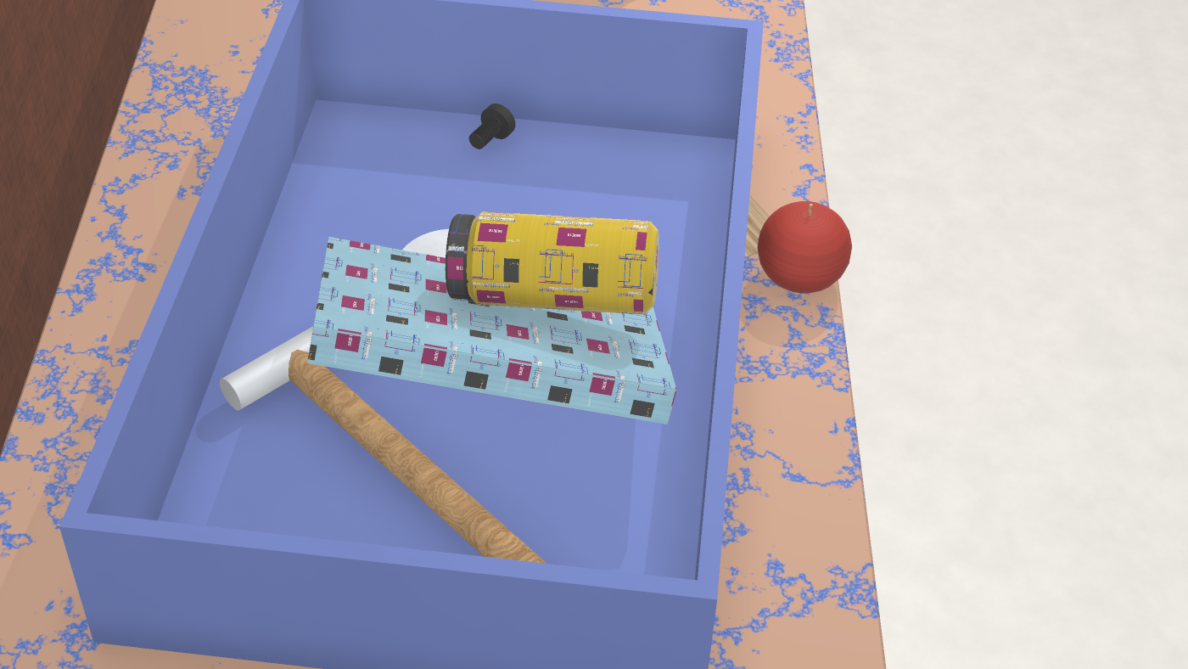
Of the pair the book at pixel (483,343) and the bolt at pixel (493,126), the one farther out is the bolt.
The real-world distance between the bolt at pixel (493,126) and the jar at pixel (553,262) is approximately 1 foot.
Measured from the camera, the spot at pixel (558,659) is 4 feet away.
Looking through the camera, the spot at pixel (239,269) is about 4 feet away.
